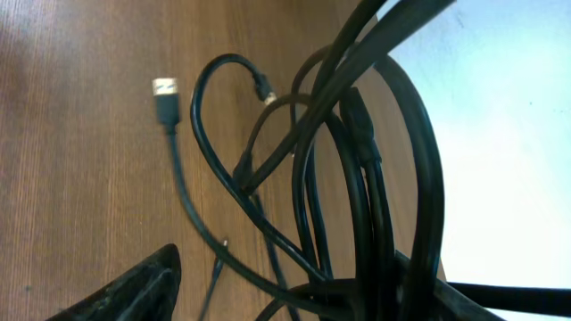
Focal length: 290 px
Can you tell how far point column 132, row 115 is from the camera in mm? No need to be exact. 359mm
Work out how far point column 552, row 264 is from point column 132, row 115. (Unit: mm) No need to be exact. 658mm
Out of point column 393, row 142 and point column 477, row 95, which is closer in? point column 477, row 95
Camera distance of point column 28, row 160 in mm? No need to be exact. 293mm
